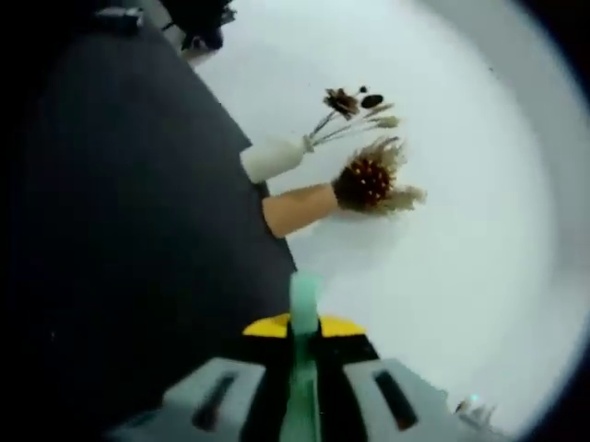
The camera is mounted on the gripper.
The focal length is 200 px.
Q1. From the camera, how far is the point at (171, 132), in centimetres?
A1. 13.0 cm.

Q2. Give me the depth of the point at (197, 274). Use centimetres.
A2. 11.8 cm.

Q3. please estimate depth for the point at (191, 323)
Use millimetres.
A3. 90 mm.

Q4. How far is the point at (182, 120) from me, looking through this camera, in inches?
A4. 6.0 in.

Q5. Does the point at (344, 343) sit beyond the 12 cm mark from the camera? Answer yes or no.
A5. No.

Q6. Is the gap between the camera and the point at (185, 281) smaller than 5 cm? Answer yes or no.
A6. No.

